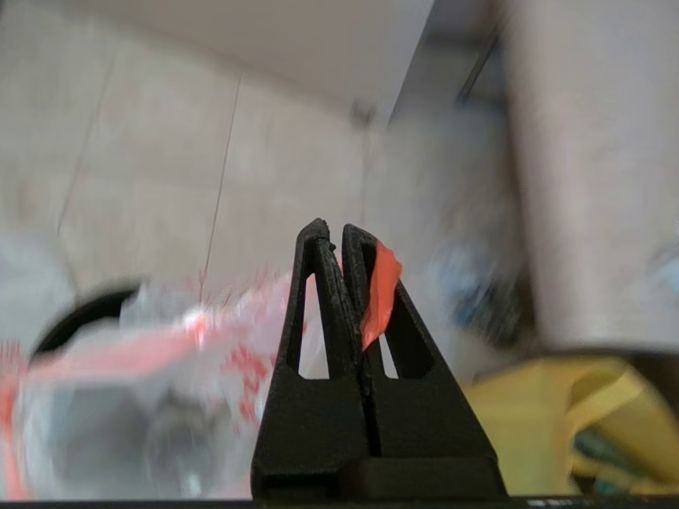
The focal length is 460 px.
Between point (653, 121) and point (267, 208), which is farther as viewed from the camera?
point (267, 208)

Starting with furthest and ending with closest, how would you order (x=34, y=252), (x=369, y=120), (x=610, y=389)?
(x=369, y=120), (x=34, y=252), (x=610, y=389)

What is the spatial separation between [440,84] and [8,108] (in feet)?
3.103

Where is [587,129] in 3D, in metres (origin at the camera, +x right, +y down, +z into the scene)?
(0.308, -0.157, 0.589)

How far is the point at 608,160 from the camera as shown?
0.574m

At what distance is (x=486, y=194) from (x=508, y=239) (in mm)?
129

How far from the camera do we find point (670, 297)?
51.1 centimetres

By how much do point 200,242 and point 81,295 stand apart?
0.763 feet

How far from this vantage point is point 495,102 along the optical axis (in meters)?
1.071

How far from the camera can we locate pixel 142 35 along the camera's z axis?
980 millimetres

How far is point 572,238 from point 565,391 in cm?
17.3

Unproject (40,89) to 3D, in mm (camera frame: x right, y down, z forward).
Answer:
(-639, -353, 918)

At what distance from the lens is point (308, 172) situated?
940 millimetres

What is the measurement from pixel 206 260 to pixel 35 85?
0.553 m

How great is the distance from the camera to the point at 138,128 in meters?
0.919

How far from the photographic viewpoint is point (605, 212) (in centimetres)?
54.6

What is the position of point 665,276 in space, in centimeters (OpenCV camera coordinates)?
(34.7, 2.3, 51.0)

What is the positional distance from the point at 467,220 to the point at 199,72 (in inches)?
25.97

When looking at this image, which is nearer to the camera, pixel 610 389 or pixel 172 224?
pixel 610 389

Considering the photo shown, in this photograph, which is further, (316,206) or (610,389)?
(316,206)

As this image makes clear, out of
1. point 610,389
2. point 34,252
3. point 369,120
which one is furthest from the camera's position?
point 369,120

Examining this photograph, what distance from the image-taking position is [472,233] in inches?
35.76

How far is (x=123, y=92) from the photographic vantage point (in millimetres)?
943
